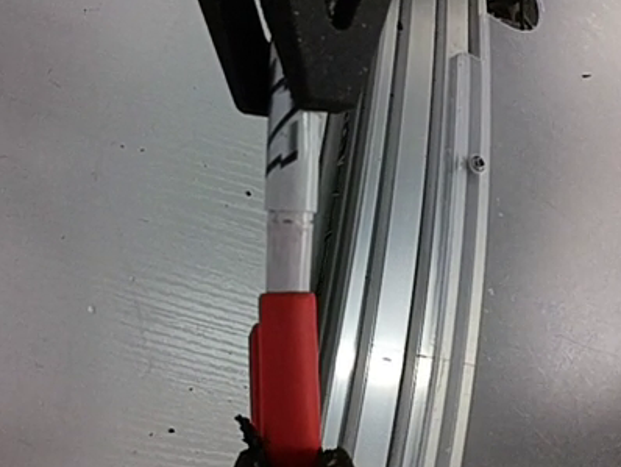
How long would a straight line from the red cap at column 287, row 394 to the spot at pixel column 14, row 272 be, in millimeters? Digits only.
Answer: 172
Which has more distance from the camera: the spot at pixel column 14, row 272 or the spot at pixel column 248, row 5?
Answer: spot at pixel column 14, row 272
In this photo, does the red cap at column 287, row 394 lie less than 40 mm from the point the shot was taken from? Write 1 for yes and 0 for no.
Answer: 0
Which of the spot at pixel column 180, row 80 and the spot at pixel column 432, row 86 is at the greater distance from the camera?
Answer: spot at pixel column 432, row 86
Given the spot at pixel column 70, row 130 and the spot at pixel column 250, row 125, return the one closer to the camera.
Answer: spot at pixel column 70, row 130
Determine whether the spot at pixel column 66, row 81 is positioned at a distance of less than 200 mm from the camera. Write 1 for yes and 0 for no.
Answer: 0
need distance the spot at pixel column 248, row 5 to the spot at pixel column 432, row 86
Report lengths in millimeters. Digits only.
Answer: 247
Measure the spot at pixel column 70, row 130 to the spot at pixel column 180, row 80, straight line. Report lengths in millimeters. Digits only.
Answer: 64
